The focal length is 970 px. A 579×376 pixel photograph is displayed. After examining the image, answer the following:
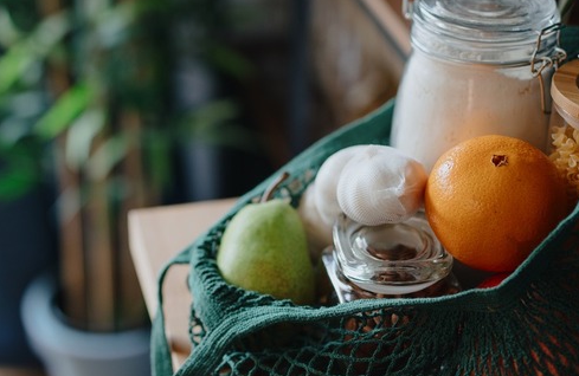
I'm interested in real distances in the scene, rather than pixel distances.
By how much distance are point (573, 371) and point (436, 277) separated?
0.12 meters

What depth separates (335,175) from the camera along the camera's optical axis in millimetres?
807

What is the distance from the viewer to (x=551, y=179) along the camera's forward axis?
0.71 meters

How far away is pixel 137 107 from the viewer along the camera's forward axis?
5.62 feet

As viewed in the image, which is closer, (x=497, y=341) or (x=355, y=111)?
(x=497, y=341)

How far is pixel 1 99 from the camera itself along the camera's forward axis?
5.74 ft

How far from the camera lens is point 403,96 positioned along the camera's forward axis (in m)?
0.83

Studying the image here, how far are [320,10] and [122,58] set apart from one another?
356mm

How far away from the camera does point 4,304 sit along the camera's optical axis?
214 centimetres

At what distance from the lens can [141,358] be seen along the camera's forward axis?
1.88 m

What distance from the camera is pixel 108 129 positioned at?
1.77 meters

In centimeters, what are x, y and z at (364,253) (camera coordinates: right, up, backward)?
(6, -5, -75)

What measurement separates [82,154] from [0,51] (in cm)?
35

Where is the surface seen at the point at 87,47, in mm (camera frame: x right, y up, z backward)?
(-349, 242, -1666)

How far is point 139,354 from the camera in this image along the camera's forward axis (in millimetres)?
1866

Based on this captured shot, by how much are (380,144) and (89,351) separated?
115 cm

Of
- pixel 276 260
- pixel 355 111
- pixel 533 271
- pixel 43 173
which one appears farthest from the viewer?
pixel 43 173

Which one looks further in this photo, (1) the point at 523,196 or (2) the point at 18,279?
(2) the point at 18,279

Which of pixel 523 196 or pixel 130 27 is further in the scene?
pixel 130 27

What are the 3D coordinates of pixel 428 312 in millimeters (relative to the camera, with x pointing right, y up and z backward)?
(98, -89, -693)

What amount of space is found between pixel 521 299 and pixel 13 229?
157 cm

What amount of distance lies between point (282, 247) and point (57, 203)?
4.16 ft

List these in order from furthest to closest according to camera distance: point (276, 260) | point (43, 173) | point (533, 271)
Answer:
point (43, 173) → point (276, 260) → point (533, 271)
